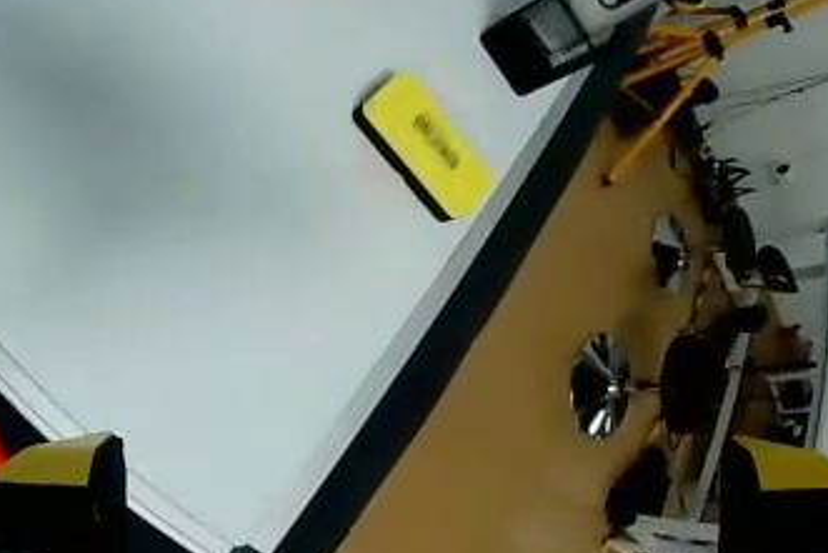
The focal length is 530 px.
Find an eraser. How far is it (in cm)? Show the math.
Pixel: (429, 141)
Opposite edges: (375, 86), (477, 210)
Size in the image = sqrt((477 - 375)**2 + (210 - 86)**2) = 161 px
Actual size ~ 11.6 cm
Distance from the camera = focal length * actual size / size in the image = 530 * 11.6 / 161 = 38.2 cm
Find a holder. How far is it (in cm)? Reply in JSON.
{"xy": [539, 46], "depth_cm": 44.6}
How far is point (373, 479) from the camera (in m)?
0.32
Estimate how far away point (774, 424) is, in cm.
280.3
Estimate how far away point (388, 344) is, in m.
0.35
